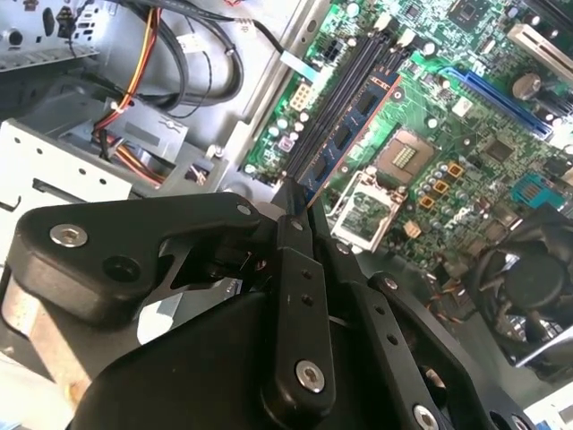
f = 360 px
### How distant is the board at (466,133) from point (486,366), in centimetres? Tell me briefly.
Estimated: 18.9 centimeters.

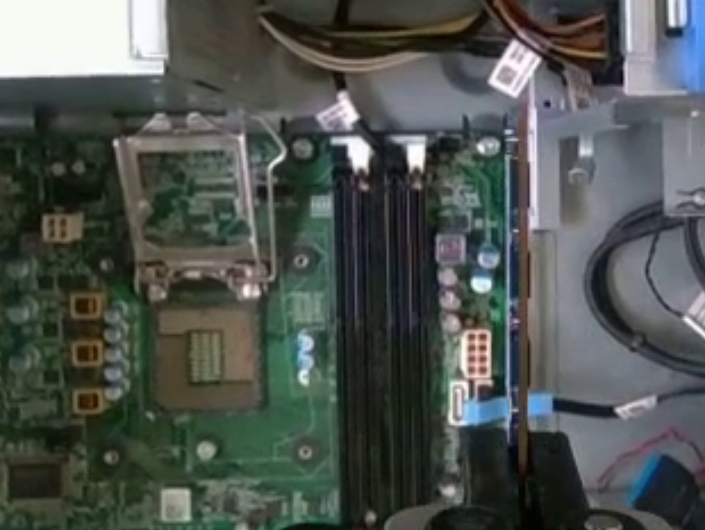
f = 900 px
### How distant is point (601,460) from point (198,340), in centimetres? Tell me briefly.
Estimated: 16.9 centimeters.

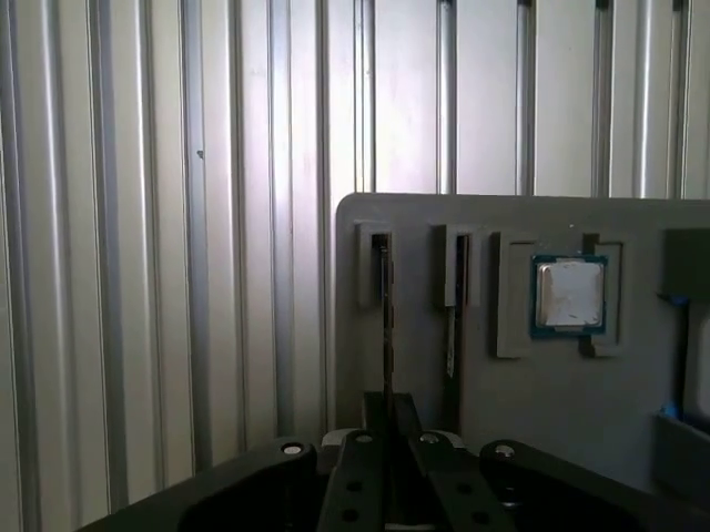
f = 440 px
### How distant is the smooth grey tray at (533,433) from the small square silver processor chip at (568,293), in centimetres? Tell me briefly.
Estimated: 7.1 centimeters.

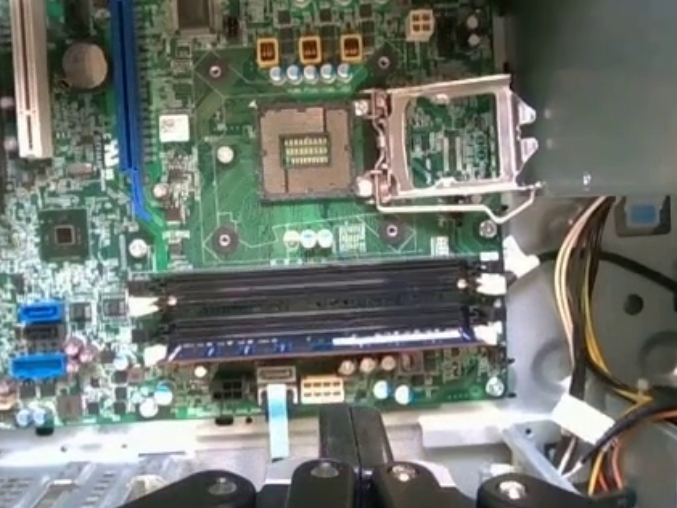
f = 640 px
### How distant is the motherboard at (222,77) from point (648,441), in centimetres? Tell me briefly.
Estimated: 23.5 centimeters.

